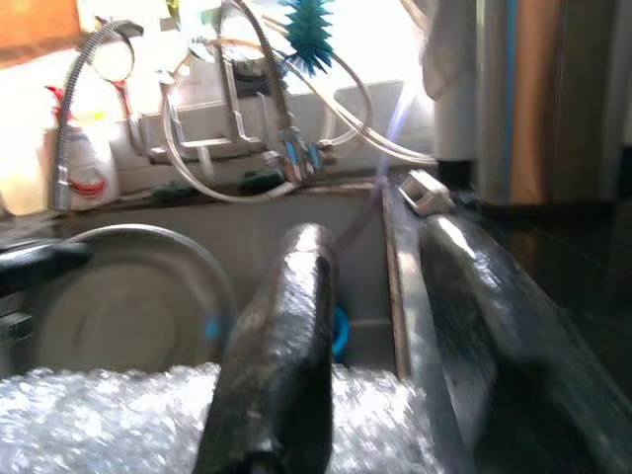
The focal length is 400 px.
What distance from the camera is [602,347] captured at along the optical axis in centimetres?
17.4

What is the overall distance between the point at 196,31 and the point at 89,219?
0.332m

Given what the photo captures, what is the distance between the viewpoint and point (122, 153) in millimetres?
646

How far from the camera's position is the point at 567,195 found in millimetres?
316

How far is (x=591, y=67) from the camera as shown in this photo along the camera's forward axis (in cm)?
28.2

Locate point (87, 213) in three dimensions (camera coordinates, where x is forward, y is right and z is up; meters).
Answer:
(0.625, -0.362, 0.031)

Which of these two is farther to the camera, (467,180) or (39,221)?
(39,221)

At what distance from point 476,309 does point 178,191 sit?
1.908ft

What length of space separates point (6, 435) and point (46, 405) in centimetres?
1.4

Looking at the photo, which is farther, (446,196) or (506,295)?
(446,196)

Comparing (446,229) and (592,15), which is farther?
(592,15)

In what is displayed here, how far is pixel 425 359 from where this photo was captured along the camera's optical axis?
0.178 m

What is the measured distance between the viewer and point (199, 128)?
607mm

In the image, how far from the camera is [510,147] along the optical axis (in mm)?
319

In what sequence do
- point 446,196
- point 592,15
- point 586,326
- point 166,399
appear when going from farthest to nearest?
point 446,196
point 592,15
point 586,326
point 166,399

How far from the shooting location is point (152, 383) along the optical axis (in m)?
0.154

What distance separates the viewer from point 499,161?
32.7 cm

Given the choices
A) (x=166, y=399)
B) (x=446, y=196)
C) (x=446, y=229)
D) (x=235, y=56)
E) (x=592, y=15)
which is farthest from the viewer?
(x=235, y=56)

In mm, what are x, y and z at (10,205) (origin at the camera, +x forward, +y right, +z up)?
(662, -514, 46)

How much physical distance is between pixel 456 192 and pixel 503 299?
13.85 inches

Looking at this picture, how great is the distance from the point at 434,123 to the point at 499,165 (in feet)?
0.404

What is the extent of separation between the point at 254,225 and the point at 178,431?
460 mm

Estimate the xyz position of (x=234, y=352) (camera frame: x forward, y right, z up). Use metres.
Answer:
(0.061, -0.012, -0.018)
